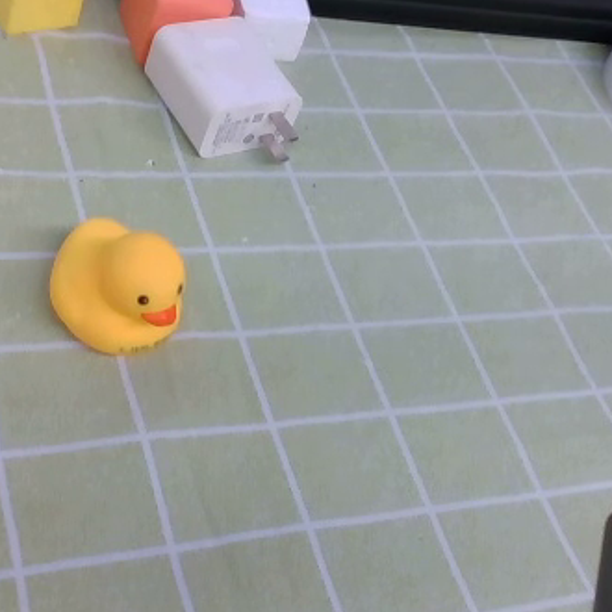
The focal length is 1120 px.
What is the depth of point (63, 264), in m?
0.381
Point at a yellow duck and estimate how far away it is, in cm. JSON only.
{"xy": [115, 284], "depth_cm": 36.5}
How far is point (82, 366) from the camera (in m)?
0.379
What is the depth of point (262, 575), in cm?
35.1
